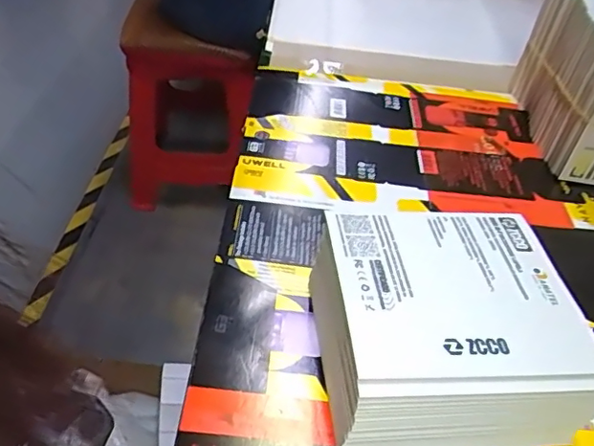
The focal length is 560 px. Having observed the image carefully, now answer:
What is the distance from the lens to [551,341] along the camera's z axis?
10.54 inches

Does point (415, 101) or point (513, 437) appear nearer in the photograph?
point (513, 437)

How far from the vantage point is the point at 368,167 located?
1.462 ft

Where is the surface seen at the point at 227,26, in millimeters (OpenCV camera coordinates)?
(-151, -425, 1211)

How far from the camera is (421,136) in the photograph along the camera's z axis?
1.591 feet

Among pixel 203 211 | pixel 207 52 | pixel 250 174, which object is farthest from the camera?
pixel 203 211

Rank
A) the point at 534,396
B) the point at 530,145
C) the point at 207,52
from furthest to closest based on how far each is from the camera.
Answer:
the point at 207,52 → the point at 530,145 → the point at 534,396

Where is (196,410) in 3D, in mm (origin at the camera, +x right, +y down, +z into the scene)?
(-51, 94, 278)

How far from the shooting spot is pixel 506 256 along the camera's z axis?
31.2cm

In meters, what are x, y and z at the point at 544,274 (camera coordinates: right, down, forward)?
(0.133, 0.027, 0.301)

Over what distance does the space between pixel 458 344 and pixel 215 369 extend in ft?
0.415

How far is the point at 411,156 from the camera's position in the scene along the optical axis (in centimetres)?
46.6

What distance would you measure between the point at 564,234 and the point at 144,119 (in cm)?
116.1

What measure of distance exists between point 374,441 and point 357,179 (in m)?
0.222

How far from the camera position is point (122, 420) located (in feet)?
2.345

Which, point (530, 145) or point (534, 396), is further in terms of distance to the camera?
point (530, 145)

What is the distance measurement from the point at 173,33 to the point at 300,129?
935 mm

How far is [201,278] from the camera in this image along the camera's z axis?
138.6 cm

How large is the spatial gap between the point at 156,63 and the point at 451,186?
40.43 inches

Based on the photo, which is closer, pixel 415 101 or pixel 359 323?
pixel 359 323

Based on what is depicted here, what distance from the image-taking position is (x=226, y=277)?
1.136 feet

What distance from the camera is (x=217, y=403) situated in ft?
0.926

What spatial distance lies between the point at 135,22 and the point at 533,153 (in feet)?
3.787
